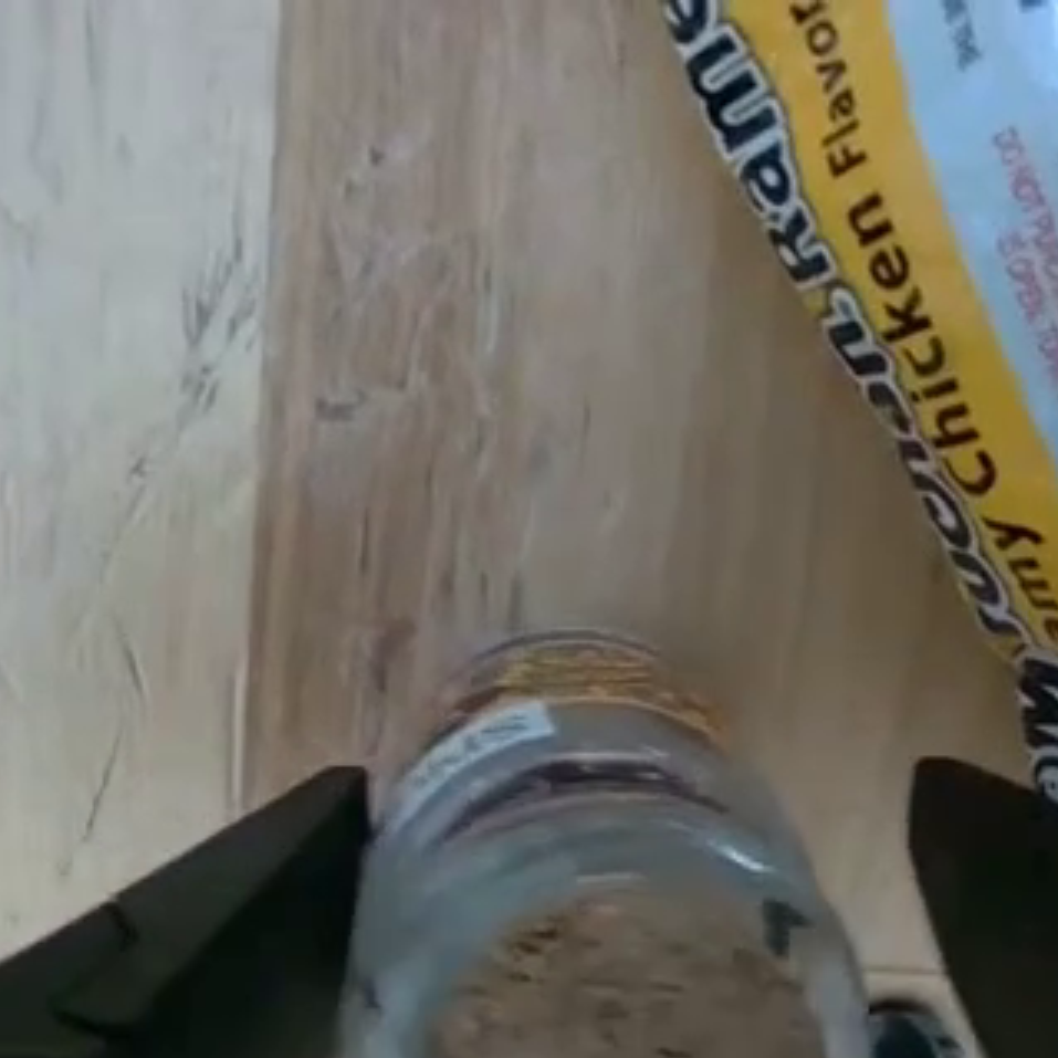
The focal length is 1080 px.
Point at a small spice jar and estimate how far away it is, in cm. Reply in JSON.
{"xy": [572, 817], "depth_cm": 8.1}
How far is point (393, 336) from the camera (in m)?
0.114
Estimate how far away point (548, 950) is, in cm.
7.4
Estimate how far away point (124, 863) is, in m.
0.128
